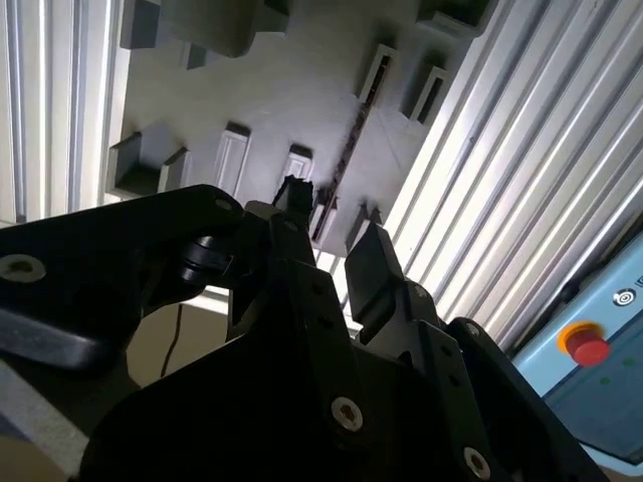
Can you see the red button? Answer: Yes
the depth at the light-blue box? Answer in centimetres. Roughly is fine. Answer: 38 cm
Where in the image do you see a round symbol, and how far from the camera (in centimetres)? Answer: column 623, row 297, 32 cm
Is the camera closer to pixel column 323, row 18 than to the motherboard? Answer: I can't find the motherboard in this picture.
